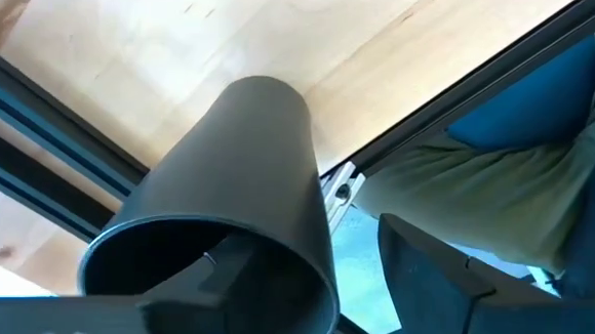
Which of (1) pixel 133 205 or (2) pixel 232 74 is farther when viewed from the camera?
(2) pixel 232 74

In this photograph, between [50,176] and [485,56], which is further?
[50,176]

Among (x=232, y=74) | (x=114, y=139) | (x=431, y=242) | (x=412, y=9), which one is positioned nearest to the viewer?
(x=431, y=242)

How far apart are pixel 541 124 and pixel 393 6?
0.376 m

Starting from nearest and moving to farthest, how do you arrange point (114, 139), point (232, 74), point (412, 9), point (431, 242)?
1. point (431, 242)
2. point (412, 9)
3. point (232, 74)
4. point (114, 139)

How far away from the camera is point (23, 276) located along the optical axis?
29.7 cm

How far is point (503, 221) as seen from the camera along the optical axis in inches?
18.19

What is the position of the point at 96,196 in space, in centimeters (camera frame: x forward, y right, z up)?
(24.0, -14.5, -2.1)

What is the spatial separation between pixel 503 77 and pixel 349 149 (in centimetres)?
9.9

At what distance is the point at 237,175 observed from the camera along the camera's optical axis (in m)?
0.102

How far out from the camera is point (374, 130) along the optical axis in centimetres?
21.4

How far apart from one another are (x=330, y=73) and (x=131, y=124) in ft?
0.430

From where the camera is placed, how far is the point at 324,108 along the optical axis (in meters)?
0.206

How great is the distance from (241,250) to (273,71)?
139 millimetres

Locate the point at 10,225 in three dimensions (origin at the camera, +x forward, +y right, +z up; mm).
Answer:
(262, -227, -47)

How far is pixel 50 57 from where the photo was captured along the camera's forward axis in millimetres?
193

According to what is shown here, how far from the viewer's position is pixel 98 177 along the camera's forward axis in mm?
225

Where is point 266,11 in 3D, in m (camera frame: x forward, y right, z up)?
(0.177, -0.016, 0.082)

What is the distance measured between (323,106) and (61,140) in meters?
0.168

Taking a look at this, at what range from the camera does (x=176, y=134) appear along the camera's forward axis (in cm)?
21.9

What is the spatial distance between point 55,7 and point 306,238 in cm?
18.8

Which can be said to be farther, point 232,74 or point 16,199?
point 16,199

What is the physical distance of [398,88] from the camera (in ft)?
0.650
